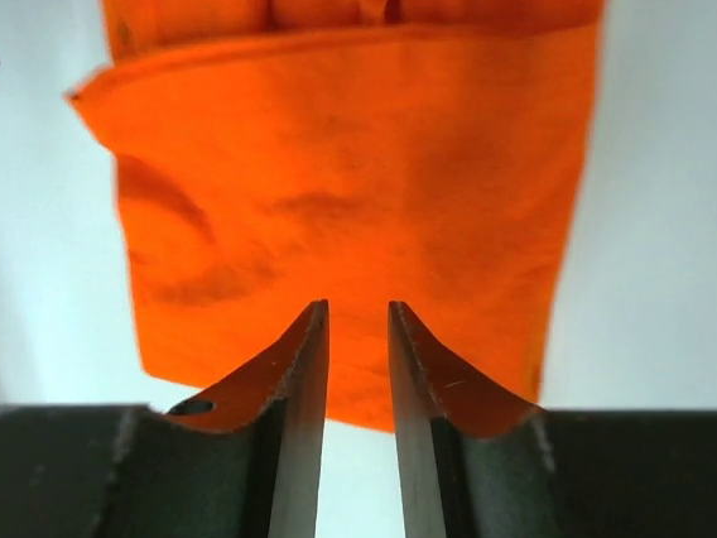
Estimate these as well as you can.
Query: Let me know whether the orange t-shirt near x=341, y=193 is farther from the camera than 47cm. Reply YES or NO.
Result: NO
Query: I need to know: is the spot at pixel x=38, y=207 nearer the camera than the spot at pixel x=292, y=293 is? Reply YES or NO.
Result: NO
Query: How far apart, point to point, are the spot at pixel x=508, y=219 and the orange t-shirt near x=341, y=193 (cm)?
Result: approx 8cm
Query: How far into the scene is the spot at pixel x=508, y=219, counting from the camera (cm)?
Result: Depth: 21cm.
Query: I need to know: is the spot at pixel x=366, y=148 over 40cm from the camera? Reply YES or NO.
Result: NO
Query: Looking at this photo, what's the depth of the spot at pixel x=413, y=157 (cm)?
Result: Depth: 21cm.
